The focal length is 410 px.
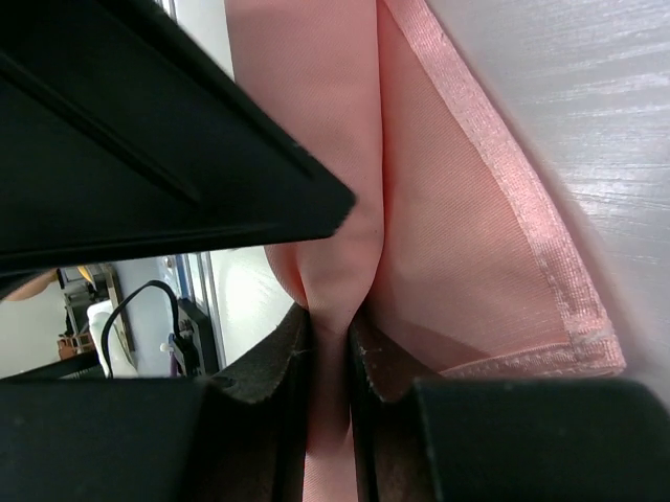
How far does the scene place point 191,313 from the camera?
311mm

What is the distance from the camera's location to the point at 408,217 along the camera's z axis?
11.5cm

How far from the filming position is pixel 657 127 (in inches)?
2.68

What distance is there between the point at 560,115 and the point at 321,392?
9.4cm

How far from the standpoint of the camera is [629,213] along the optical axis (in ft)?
0.243

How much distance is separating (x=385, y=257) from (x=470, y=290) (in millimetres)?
30

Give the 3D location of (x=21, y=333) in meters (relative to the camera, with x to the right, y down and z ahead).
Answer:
(-2.621, 0.683, 3.404)

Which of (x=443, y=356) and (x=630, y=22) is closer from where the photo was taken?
(x=630, y=22)

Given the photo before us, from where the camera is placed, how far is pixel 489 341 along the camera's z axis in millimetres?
103

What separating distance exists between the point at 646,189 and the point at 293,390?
74 millimetres

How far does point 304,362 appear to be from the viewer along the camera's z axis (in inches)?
4.05

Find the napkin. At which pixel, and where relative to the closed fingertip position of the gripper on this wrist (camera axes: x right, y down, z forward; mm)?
(450, 231), offset (32, -26, -43)

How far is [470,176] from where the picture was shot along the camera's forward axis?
0.098 metres

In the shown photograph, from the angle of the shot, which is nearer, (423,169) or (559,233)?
(559,233)

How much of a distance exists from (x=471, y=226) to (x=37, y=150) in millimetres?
92

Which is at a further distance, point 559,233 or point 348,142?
point 348,142

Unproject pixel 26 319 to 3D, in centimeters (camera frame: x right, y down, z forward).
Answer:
(-261.3, 57.6, 345.1)

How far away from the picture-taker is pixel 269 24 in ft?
0.346
